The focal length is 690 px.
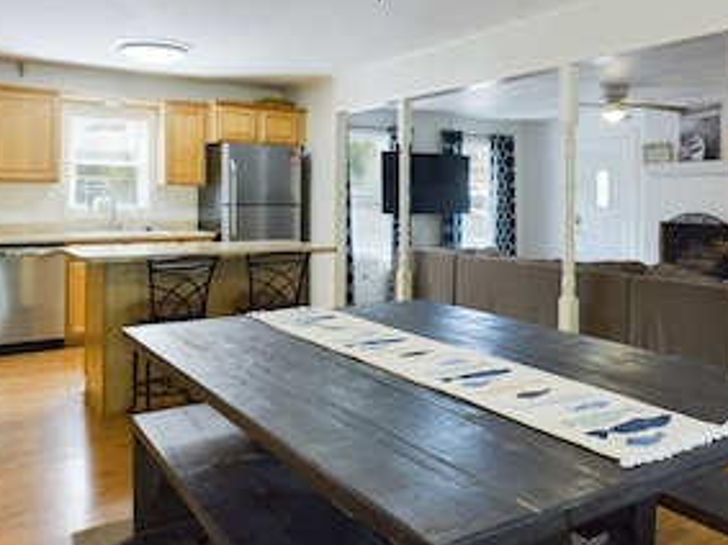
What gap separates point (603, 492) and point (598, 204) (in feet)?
21.8

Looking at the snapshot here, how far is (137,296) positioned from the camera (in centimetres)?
417

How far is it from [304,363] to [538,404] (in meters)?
0.71

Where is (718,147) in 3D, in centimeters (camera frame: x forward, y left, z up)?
(608, -337, 118)

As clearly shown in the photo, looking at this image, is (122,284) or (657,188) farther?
(657,188)

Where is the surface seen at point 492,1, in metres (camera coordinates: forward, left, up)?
(3.74, -0.75, 1.53)

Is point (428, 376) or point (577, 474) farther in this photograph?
point (428, 376)

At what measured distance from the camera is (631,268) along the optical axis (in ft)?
13.3

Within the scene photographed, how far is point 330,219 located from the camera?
638 cm

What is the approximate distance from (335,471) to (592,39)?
10.5 ft

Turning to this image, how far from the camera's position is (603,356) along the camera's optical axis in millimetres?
1968

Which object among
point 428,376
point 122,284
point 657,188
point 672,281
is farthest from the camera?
point 657,188

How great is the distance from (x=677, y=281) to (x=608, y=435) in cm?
240

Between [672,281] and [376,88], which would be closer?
[672,281]

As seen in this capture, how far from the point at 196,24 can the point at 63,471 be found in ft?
8.89

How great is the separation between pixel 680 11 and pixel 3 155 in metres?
5.10

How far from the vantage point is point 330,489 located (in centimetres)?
120

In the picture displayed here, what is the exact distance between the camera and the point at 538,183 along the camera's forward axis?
324 inches

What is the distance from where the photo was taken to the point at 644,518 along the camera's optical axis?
1.72 meters

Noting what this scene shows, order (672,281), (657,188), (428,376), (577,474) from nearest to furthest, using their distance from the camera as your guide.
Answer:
(577,474) → (428,376) → (672,281) → (657,188)

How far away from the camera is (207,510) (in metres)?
1.81

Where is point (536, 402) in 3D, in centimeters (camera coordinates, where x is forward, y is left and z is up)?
(154, -40, -29)

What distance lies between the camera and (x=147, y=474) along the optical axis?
8.25ft
